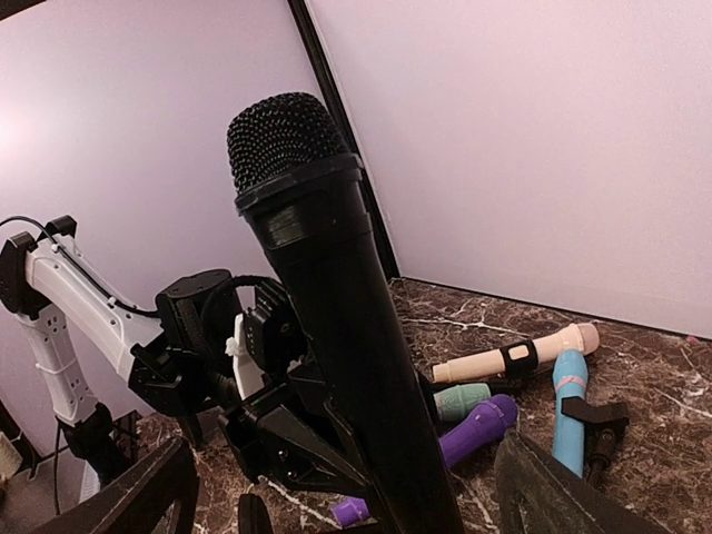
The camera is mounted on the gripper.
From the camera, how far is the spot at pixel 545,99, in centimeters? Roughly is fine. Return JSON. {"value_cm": 46}
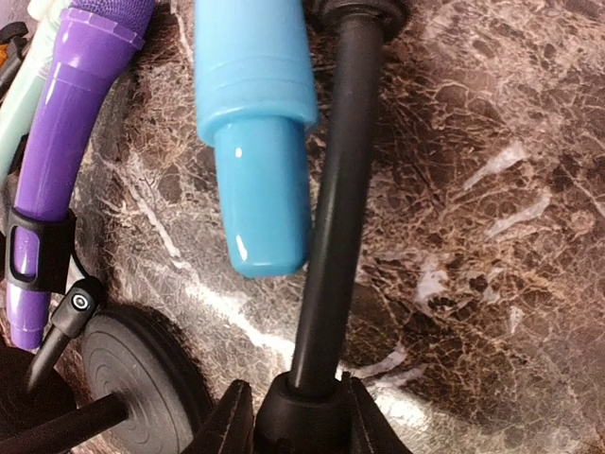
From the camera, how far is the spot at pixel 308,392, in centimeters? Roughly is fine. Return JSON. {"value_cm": 7}
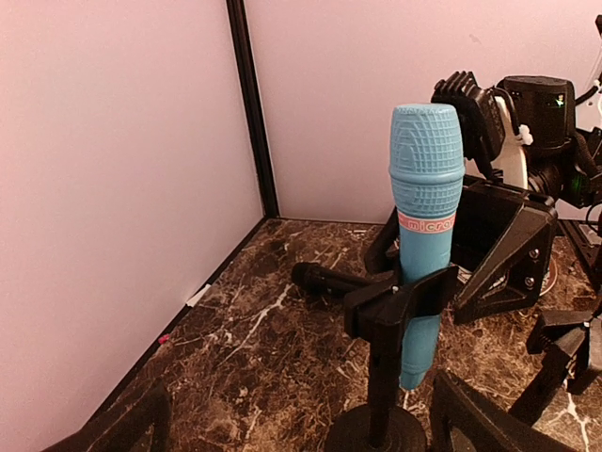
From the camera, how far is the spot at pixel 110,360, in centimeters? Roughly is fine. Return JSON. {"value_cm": 40}
